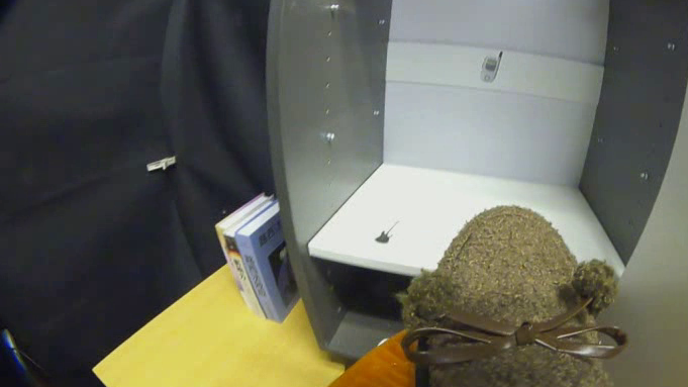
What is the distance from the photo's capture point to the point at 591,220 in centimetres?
33.7

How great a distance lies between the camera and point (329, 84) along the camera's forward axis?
0.350 m

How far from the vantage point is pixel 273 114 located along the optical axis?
0.934 ft

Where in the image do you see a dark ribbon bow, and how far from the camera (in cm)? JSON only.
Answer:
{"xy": [524, 335], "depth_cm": 9.3}

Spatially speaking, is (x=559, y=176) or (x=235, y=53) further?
(x=235, y=53)

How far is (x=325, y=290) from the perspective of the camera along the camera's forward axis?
41.1 cm

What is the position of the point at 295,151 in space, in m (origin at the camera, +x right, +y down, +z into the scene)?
(-0.048, -0.046, 0.316)

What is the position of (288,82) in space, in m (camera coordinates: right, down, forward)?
(-0.055, -0.111, 0.281)

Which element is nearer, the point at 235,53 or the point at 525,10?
the point at 525,10

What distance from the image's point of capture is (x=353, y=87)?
40.6 cm

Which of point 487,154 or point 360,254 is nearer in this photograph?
point 360,254

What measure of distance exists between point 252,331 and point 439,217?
0.462 m

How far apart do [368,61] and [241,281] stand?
47.8 centimetres

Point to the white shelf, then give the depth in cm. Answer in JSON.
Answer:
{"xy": [447, 211], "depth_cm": 39.1}

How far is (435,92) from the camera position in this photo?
495mm

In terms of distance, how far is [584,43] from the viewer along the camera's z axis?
0.353 m

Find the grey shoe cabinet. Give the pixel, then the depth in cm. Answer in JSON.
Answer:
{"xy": [325, 65], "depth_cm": 33.0}

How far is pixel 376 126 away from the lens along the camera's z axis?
1.681ft

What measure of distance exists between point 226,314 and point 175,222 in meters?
0.511

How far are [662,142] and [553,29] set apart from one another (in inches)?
11.49
